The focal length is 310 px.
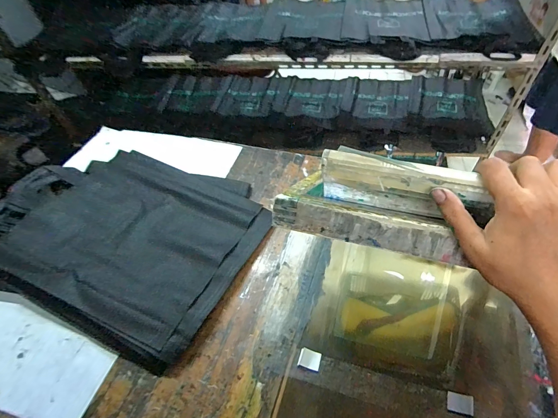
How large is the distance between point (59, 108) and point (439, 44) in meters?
1.693

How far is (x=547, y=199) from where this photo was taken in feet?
0.767

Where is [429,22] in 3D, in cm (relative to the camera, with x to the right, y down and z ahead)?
(64.0, -78.8, 125.1)

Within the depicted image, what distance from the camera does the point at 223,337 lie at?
1.989 feet

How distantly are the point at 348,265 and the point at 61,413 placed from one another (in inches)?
22.02

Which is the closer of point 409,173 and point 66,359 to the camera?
point 409,173

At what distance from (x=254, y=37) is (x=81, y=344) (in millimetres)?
1288

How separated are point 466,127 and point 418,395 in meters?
1.335

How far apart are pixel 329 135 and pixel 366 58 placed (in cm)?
42.2

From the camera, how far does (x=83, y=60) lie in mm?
1365

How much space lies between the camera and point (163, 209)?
30.87 inches

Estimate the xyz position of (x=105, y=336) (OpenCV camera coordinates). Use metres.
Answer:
(-0.317, 0.236, 0.621)

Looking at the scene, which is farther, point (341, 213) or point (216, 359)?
point (216, 359)

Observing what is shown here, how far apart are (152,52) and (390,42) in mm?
1047

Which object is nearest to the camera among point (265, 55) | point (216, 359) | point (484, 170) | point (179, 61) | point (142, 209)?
point (484, 170)

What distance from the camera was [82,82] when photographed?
1.534 meters

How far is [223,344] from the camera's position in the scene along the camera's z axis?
599mm

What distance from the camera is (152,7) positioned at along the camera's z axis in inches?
53.96

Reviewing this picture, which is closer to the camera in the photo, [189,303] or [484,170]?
[484,170]

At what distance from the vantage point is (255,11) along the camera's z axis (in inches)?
62.69

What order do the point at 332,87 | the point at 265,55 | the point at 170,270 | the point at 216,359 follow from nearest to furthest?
the point at 216,359 < the point at 170,270 < the point at 265,55 < the point at 332,87

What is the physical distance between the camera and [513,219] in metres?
0.243

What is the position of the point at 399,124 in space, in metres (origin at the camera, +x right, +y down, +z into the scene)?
(0.589, -0.410, 1.447)
